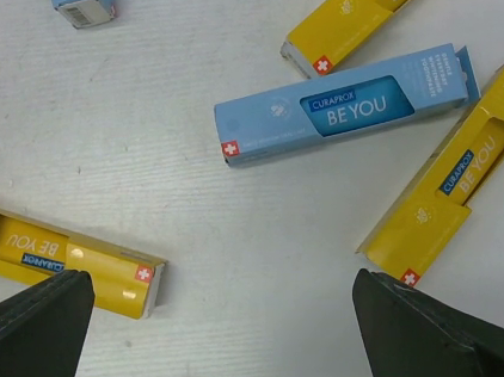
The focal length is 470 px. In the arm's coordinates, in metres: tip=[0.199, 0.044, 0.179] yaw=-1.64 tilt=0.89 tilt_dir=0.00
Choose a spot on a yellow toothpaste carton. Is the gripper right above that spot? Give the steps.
Yellow toothpaste carton: at (425, 216)
Where the gripper would land: (238, 244)
Gap right in the picture ≈ 0.117 m
Gap up in the picture ≈ 0.020 m
Picture right, in the arm's axes = (cos(yaw), sin(yaw)) = (cos(-1.64), sin(-1.64)) = (-0.069, -0.998)
Picture up, in the arm's axes = (-sin(yaw), cos(yaw)) = (0.998, -0.069)
Move = gap right × picture right + gap up × picture up = 0.117 × (-0.069, -0.998) + 0.020 × (0.998, -0.069) = (0.012, -0.118) m
Target = tip + move = (0.199, 0.044) + (0.012, -0.118) = (0.211, -0.074) m
Distance to move = √(0.012² + (-0.118)²) = 0.119 m
Lined up (within 0.02 m)? 0.119 ≥ 0.02, so no
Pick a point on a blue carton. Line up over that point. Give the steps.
Blue carton: at (410, 87)
Where the gripper would land: (238, 244)
Gap right in the picture ≈ 0.109 m
Gap up in the picture ≈ 0.102 m
Picture right, in the arm's axes = (cos(yaw), sin(yaw)) = (cos(-1.64), sin(-1.64)) = (-0.069, -0.998)
Picture up, in the arm's axes = (-sin(yaw), cos(yaw)) = (0.998, -0.069)
Move = gap right × picture right + gap up × picture up = 0.109 × (-0.069, -0.998) + 0.102 × (0.998, -0.069) = (0.094, -0.116) m
Target = tip + move = (0.199, 0.044) + (0.094, -0.116) = (0.293, -0.072) m
Distance to move = √(0.094² + (-0.116)²) = 0.149 m
Lined up before moving (within 0.02 m)? 0.149 ≥ 0.02, so no
